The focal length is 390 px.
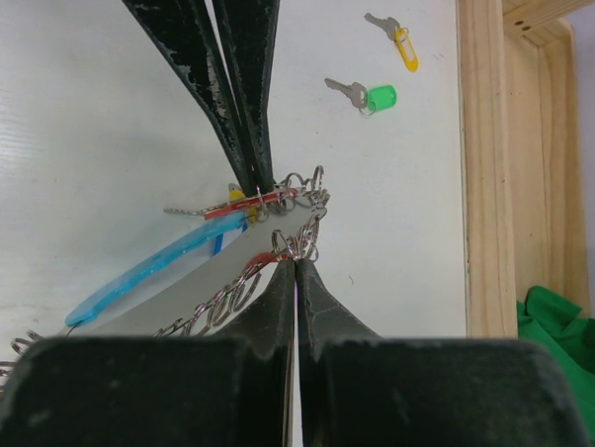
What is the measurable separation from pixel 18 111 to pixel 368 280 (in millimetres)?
297

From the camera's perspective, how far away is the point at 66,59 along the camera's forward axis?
0.237m

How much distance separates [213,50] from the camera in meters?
0.107

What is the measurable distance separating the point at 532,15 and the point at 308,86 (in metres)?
0.391

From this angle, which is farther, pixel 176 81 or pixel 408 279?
pixel 408 279

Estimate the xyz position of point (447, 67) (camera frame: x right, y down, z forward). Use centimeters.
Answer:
(18.5, -19.2, 47.0)

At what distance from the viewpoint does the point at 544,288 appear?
0.526m

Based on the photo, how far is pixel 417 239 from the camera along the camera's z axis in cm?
41.5

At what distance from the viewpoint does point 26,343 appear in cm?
21.4

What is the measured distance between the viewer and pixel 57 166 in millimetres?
231

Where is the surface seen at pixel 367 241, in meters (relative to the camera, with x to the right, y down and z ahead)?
(0.067, 0.018, 0.372)

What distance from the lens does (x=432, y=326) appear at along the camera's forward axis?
41.9cm

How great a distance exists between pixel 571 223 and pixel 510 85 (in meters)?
0.225

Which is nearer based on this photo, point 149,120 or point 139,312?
point 139,312

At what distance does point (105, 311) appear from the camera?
23.8cm

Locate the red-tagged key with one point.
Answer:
(245, 205)

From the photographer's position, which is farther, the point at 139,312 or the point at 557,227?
the point at 557,227

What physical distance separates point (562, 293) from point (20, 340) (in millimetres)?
648
